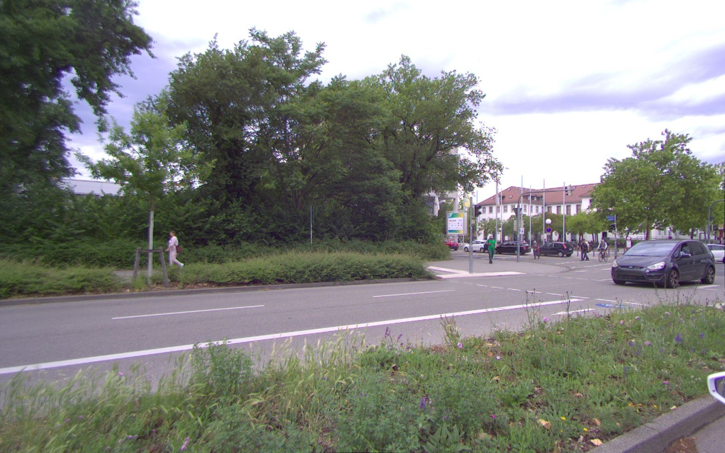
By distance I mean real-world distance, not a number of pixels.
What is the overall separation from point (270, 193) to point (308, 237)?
7830 mm

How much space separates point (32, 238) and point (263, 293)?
35.1 ft

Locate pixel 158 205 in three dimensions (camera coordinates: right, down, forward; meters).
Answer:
(-9.95, -1.07, 17.92)

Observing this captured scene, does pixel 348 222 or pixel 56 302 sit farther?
pixel 348 222

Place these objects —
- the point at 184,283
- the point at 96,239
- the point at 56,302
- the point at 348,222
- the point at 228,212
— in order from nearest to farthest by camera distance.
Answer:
1. the point at 56,302
2. the point at 184,283
3. the point at 96,239
4. the point at 228,212
5. the point at 348,222

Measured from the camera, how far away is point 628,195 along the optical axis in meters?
38.0

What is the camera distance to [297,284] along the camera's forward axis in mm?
12246

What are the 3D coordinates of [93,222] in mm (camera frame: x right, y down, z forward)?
(-11460, -259, 15698)

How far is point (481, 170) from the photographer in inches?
1265

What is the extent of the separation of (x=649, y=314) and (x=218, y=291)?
32.1 ft

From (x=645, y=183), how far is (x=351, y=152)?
35770 mm

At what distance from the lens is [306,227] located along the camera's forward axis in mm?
20816

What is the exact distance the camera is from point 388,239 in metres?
22.6

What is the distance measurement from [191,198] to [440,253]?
15779 millimetres

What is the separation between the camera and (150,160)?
10587 millimetres

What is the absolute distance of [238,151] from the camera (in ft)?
64.9

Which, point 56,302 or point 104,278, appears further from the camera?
point 104,278

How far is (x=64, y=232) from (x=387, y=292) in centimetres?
1362

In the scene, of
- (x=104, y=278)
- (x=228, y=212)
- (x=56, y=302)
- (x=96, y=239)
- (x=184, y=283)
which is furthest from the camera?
(x=228, y=212)

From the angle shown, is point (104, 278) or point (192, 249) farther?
point (192, 249)

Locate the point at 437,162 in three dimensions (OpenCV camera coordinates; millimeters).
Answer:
(6582, -5860, 33887)

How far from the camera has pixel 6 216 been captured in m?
14.1

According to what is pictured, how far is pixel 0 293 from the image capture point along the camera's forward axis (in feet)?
29.4
